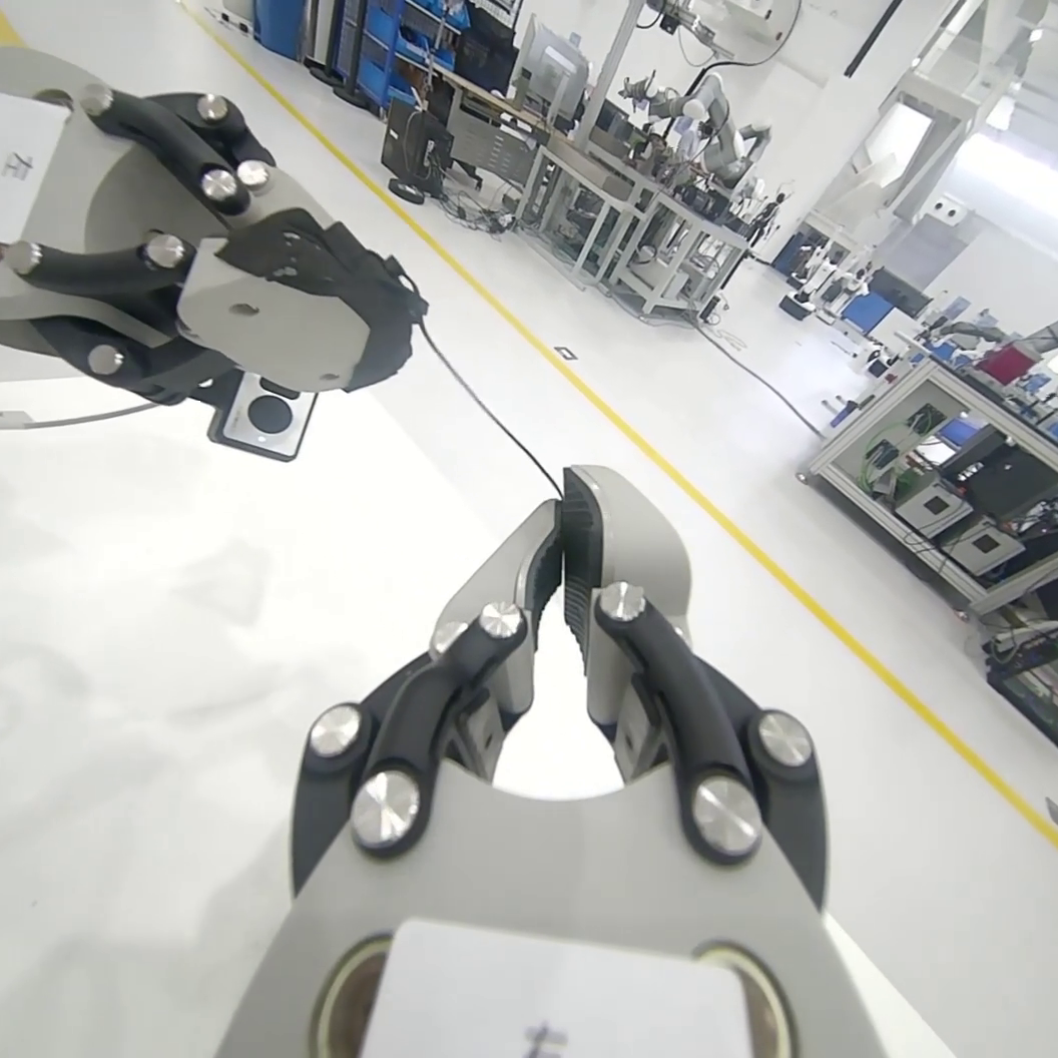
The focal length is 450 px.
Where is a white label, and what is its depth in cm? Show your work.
Pixel: (456, 993)
Edge pixels: (380, 989), (741, 989)
Size in the image = 741 − 380 = 361 px
Physical size ≈ 3.5 cm
Distance from the camera = focal length × physical size ÷ size in the image = 450 × 3.5 ÷ 361 = 4.4 cm
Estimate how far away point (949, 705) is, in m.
1.926
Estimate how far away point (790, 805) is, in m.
0.060
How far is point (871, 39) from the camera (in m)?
4.394
